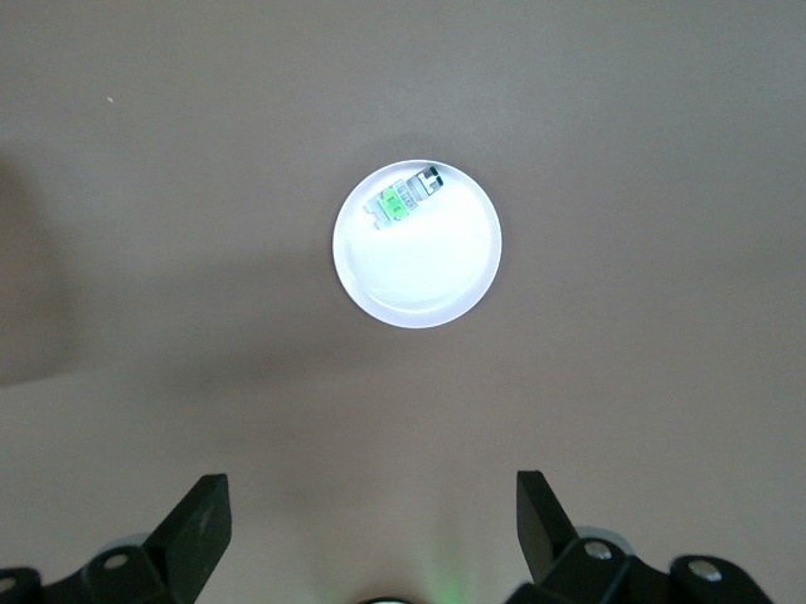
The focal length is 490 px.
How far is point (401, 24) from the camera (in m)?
0.493
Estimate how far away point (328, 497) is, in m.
0.622
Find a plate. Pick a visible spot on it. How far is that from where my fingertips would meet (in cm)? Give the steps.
Where the fingertips would meet: pixel (374, 481), depth ≈ 16.4 cm
Plate: pixel (421, 271), depth ≈ 55.5 cm
Forward = object depth - fingertip depth = 55.5 - 16.4 = 39.1 cm
Right of the fingertips ≈ 2.8 cm
Down from the fingertips ≈ -9.7 cm
Straight-line distance = √(forward² + right² + down²) = √(39.1² + 2.8² + (-9.7)²) = 40.4 cm
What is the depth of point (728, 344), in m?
0.601
